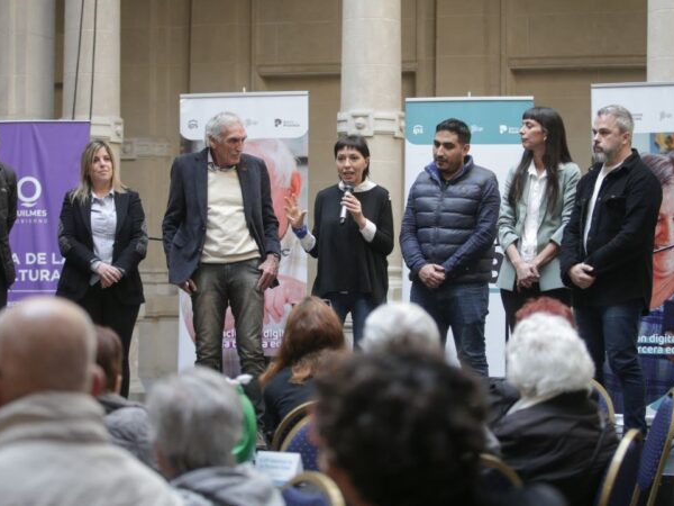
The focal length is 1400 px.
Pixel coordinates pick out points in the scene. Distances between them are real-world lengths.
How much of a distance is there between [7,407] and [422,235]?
5054 mm

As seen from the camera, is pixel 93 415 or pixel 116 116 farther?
pixel 116 116

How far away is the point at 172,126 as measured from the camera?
1380 cm

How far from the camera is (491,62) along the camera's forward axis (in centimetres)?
1343

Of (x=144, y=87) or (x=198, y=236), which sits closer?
(x=198, y=236)

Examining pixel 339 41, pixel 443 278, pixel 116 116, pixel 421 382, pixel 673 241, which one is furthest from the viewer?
pixel 339 41

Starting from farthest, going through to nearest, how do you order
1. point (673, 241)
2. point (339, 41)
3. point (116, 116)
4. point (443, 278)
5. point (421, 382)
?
point (339, 41) > point (116, 116) > point (673, 241) > point (443, 278) > point (421, 382)

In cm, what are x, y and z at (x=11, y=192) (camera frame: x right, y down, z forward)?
(-177, -33, 763)

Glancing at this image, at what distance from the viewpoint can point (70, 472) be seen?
2.40 m

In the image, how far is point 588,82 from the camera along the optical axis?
524 inches

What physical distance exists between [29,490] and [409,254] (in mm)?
5093

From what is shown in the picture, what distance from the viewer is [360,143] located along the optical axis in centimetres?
776

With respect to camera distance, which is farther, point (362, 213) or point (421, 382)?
point (362, 213)

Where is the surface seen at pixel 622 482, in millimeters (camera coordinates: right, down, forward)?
(798, 641, 3929)

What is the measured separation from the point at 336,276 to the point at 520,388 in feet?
12.0

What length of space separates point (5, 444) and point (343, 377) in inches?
23.8

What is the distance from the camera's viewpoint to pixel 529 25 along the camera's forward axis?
1341 cm

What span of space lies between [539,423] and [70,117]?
792 centimetres

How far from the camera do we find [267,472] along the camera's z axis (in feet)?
12.9

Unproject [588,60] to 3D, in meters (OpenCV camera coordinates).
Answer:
(2.36, -1.81, 13.21)

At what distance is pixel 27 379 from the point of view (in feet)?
8.22

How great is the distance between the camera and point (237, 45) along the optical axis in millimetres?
13949

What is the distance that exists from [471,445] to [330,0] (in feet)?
38.4
